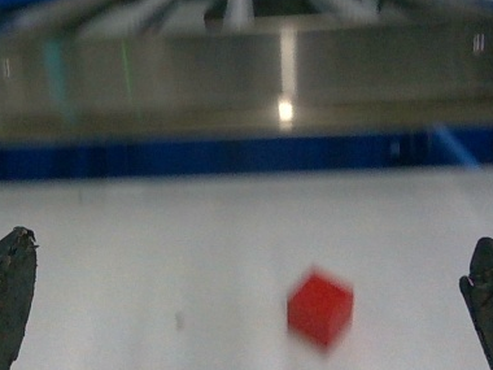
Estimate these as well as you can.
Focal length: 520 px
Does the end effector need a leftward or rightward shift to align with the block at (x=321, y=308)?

Right.

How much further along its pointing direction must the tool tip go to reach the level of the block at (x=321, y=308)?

Approx. 0.169 m.

